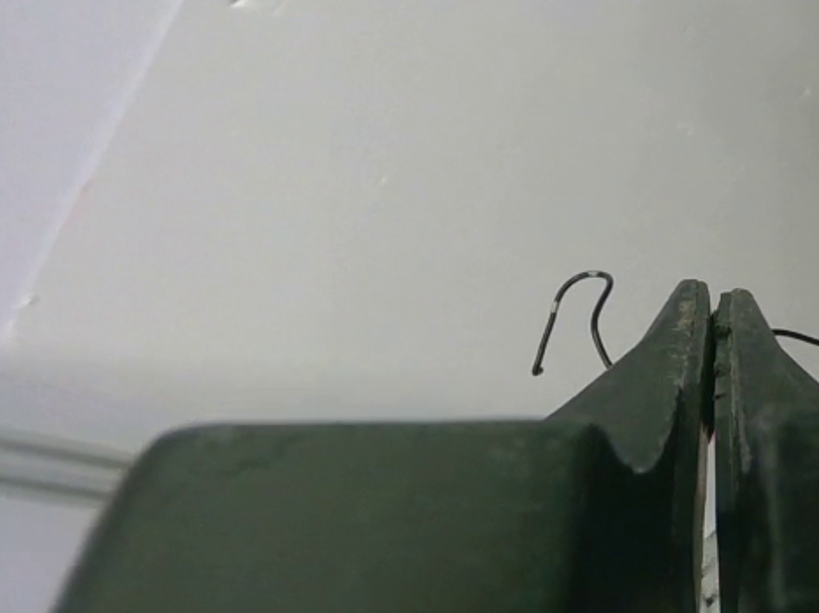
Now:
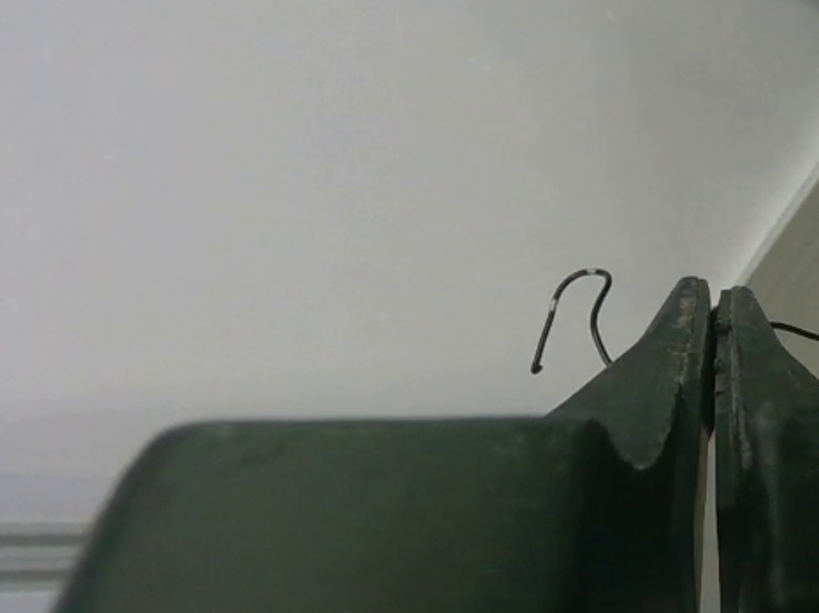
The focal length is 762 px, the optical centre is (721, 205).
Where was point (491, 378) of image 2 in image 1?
hidden
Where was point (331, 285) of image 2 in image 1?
[528, 307]
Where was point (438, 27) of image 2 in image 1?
[657, 94]
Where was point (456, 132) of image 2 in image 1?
[655, 186]
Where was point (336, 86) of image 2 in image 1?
[565, 138]
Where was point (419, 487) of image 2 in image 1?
on the gripper
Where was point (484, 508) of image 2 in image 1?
on the gripper
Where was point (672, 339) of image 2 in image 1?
on the gripper
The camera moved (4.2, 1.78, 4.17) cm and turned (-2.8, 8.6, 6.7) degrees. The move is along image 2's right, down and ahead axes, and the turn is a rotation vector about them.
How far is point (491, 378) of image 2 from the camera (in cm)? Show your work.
Match in image 1: hidden, so can't triangulate
Estimated depth ~ 62.0 cm
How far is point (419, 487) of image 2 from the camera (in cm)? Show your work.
Match in image 1: it moves with the camera, so can't triangulate
Estimated depth ~ 3.3 cm
